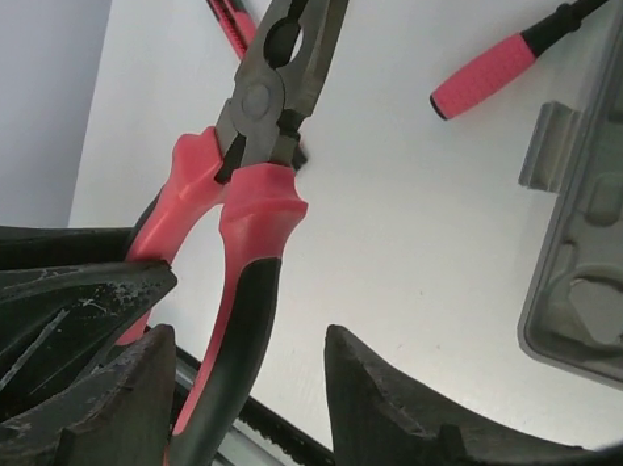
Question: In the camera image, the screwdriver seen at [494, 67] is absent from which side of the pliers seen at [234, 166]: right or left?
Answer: left

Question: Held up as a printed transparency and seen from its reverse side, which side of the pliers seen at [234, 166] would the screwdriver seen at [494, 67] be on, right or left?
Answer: left

